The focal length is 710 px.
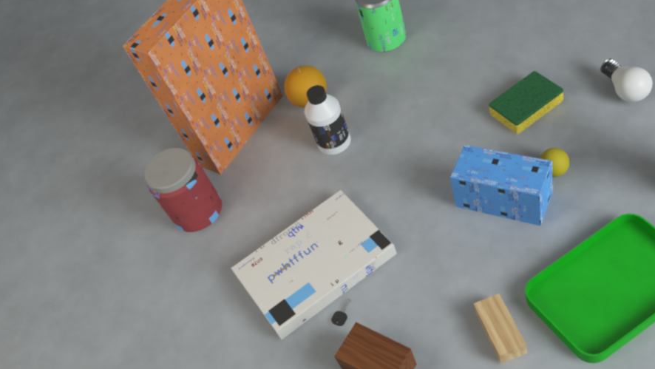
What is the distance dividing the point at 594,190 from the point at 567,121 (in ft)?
0.448

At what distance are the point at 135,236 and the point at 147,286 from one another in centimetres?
10.8

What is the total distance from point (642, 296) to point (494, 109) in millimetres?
367

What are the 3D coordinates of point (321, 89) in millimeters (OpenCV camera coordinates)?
(-9, -149, 1111)

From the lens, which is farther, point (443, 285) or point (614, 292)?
point (443, 285)

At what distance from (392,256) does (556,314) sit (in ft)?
0.791

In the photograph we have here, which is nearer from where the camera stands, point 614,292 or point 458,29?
point 614,292

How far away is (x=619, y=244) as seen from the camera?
95.4 cm

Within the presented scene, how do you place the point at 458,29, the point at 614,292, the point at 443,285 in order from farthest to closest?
1. the point at 458,29
2. the point at 443,285
3. the point at 614,292

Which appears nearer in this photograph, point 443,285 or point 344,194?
point 443,285

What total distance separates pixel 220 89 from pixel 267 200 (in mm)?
196

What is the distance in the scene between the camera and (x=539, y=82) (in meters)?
1.130

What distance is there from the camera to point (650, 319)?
0.865m

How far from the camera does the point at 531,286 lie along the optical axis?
3.097ft

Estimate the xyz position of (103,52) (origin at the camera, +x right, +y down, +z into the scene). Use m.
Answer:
(-0.482, -0.284, 1.530)

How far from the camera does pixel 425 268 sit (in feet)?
3.316

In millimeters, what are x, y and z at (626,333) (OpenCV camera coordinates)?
(370, 184, 880)

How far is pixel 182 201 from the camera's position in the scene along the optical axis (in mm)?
1091

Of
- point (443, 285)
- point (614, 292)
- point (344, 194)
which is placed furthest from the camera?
point (344, 194)

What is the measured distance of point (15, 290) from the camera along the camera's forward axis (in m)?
1.182

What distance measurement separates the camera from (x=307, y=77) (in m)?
1.217

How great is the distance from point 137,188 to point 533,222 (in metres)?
0.674

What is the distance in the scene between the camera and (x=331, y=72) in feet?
4.290
